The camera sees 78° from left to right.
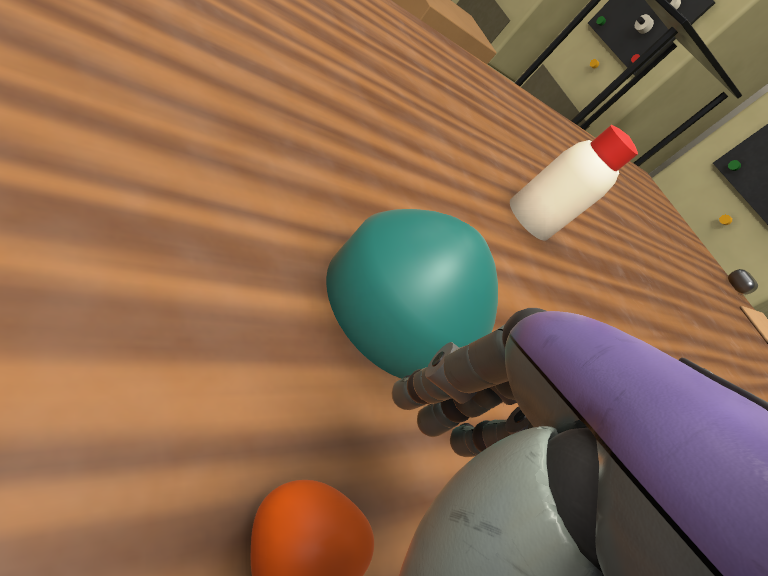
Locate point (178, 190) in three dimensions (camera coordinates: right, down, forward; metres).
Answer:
(-0.130, -0.062, 0.298)

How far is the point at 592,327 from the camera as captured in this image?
0.337ft

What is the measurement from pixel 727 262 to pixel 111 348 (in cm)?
324.3

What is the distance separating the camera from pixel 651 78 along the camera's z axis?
3.14 meters

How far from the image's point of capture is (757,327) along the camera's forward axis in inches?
46.90

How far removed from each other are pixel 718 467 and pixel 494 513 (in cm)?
3.2

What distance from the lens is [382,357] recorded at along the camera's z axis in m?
0.31

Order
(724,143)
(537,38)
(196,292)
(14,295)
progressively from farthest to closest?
(537,38), (724,143), (196,292), (14,295)

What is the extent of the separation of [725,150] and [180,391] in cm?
340.5

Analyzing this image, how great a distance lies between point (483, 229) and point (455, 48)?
23.63 inches

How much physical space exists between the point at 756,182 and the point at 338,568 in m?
3.28

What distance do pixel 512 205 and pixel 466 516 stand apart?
598 mm

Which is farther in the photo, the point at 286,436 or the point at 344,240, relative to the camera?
the point at 344,240

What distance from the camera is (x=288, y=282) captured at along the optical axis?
12.20 inches

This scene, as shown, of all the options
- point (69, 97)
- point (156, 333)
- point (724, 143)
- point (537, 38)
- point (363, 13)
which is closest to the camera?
point (156, 333)

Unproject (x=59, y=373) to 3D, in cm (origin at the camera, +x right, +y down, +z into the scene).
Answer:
(-13.8, 3.6, 20.0)

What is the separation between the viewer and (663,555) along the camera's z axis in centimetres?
5.6

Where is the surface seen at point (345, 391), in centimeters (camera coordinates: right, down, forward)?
(-2.3, 6.3, 28.7)

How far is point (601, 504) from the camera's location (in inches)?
2.64

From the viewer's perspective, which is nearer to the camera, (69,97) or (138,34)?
(69,97)

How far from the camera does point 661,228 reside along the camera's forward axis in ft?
3.94

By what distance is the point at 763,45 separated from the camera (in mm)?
3067

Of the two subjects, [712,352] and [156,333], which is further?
[712,352]
